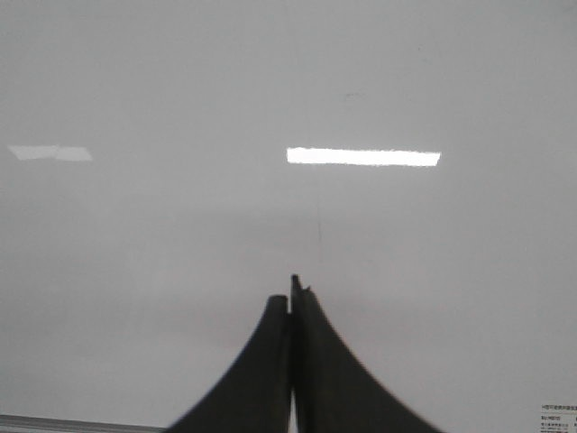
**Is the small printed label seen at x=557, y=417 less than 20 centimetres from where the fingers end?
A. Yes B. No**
B. No

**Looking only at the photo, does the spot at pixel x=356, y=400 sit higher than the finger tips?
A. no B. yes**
A. no

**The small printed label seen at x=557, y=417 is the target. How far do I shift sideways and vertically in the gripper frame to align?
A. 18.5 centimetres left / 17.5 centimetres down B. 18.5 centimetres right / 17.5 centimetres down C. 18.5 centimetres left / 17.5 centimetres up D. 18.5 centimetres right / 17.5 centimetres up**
B. 18.5 centimetres right / 17.5 centimetres down

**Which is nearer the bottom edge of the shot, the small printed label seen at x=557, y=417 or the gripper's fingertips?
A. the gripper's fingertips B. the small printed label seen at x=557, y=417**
B. the small printed label seen at x=557, y=417

